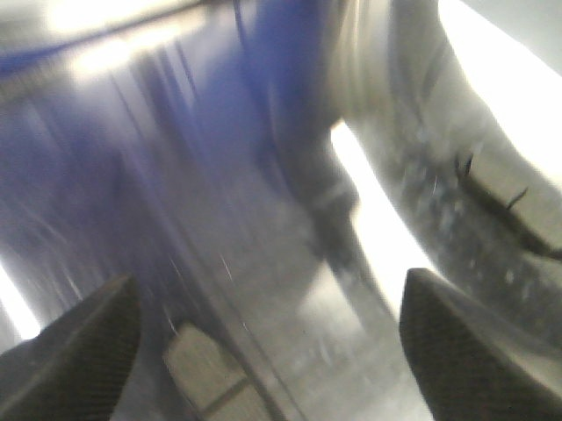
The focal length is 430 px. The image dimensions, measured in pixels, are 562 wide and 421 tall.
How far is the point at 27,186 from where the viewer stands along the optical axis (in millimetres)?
324

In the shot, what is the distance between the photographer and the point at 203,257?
0.308 metres

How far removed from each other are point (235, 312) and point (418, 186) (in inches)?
7.25

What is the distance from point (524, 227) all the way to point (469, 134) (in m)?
0.101

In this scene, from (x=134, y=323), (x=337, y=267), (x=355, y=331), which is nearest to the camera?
(x=134, y=323)

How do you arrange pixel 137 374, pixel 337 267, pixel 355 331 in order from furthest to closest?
pixel 337 267 > pixel 355 331 > pixel 137 374

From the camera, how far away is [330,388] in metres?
0.273

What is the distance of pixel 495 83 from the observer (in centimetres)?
43.8

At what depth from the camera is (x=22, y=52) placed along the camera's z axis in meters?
0.400

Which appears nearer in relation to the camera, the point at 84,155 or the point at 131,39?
the point at 84,155

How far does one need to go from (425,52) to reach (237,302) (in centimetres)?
32.9

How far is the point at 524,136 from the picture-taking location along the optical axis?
40.3 centimetres

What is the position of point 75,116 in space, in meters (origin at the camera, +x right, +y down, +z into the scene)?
(-0.161, -0.064, 0.363)

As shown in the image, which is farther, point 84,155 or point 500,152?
point 500,152

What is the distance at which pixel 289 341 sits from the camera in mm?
284

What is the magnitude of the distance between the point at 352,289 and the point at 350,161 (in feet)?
0.371

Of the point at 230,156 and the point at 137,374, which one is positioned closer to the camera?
the point at 137,374

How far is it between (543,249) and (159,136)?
31.4 centimetres

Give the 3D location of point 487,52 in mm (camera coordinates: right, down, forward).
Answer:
(231, -149, 463)

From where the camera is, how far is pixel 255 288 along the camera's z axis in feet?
0.984

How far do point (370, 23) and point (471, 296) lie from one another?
30.5 centimetres

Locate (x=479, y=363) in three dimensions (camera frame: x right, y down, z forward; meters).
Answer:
(0.039, 0.032, 0.082)

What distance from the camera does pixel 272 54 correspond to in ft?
1.407
